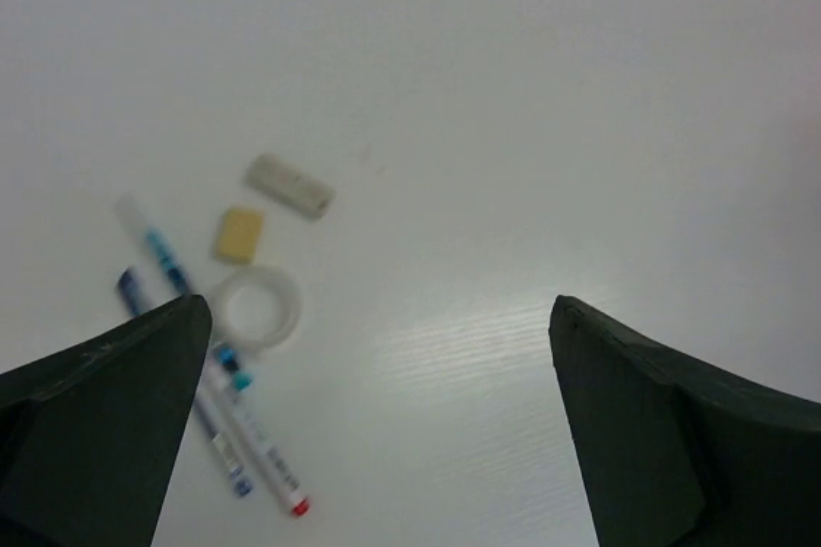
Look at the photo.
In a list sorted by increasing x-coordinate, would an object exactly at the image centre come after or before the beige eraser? After.
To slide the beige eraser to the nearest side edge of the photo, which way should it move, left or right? Left.
